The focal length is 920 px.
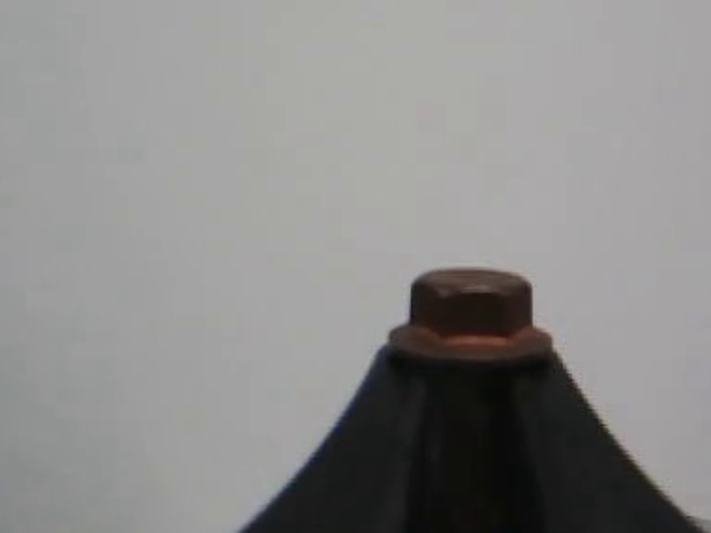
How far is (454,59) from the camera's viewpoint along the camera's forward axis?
0.651 meters

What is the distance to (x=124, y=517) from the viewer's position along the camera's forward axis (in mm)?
810

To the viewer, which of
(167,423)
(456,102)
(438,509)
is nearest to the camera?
(438,509)

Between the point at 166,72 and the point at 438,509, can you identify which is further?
the point at 166,72

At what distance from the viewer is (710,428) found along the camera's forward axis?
68.1 centimetres

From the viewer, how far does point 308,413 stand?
0.751 m

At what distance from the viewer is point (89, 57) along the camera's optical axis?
28.15 inches

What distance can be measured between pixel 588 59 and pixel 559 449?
1.899 feet

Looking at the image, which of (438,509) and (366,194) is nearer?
(438,509)

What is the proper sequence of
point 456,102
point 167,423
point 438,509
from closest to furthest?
point 438,509
point 456,102
point 167,423

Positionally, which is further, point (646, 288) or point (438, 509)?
point (646, 288)

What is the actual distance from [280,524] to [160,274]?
686 millimetres

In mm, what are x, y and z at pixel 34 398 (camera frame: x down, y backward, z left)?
(103, -799, 255)

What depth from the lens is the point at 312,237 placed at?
71.5cm

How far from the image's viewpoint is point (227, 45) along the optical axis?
688 millimetres

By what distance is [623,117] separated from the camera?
635 mm

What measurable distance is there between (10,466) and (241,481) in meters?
0.194

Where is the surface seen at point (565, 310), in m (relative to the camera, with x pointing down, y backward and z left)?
(0.033, -0.684, -0.156)

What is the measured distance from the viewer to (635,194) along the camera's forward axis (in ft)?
2.130

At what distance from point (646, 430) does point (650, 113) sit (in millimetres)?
237

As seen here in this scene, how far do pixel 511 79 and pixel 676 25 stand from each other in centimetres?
12.0

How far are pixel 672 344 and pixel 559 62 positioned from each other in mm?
222

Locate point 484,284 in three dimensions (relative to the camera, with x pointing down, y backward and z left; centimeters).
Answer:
(0.2, -10.8, -1.5)
